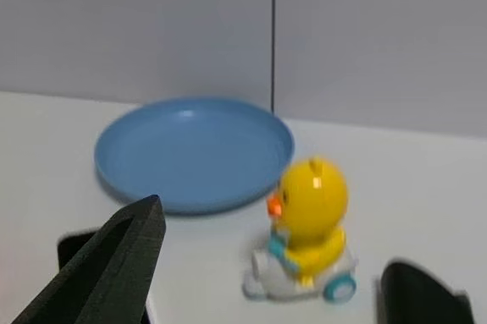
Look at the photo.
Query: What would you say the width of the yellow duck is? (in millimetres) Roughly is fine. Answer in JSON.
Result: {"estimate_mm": 48}
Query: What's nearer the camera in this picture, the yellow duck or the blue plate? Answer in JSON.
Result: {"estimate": "yellow duck"}
